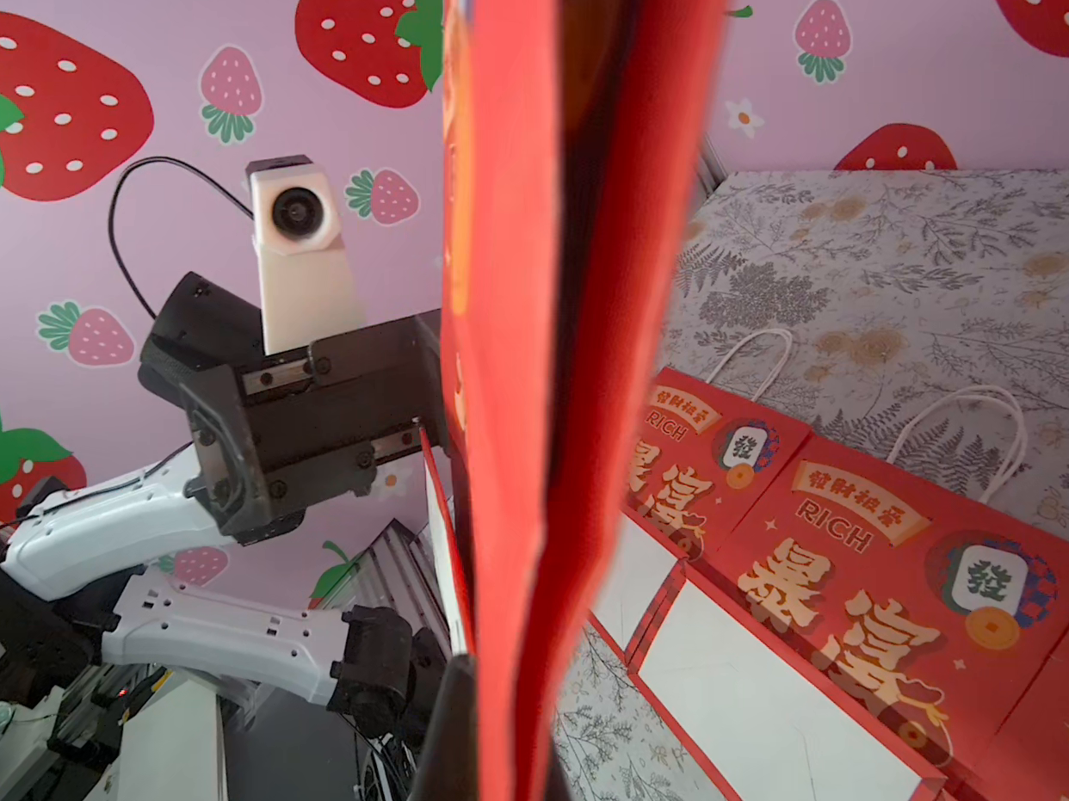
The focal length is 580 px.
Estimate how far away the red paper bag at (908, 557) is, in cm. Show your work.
Real span ≈ 15.7 cm
Endpoints: (828, 674), (952, 494)
Apparent span = √((952 - 828)² + (674 - 494)²) = 219 px
Depth = focal length × real span / apparent span = 580 × 15.7 / 219 = 41.6 cm
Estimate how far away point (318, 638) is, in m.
0.52
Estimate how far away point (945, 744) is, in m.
0.36
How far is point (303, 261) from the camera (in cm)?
26.4
